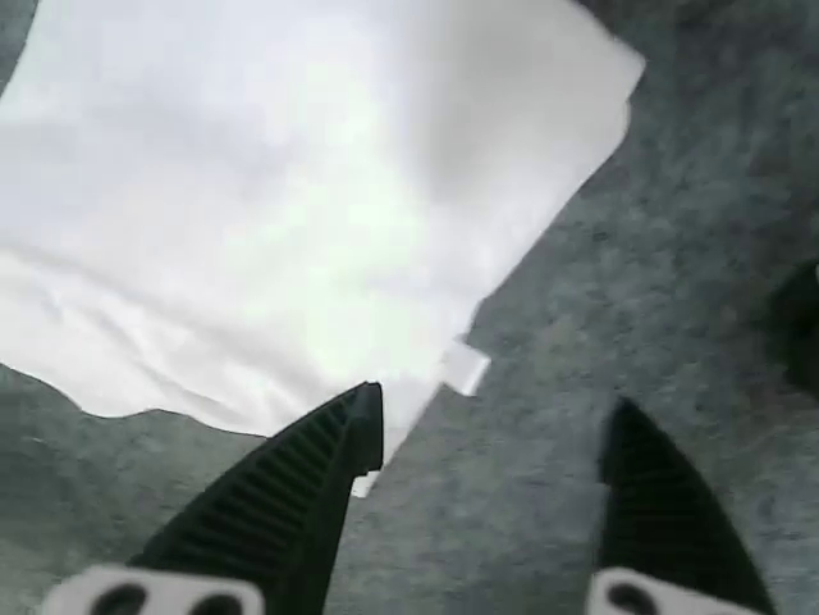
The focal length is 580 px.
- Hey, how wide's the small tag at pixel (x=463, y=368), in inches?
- Approx. 0.6in.
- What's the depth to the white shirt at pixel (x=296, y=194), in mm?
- Approx. 186mm.
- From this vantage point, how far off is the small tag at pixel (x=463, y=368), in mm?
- Approx. 213mm.
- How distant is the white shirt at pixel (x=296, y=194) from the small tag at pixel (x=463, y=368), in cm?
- Approx. 8.6cm.
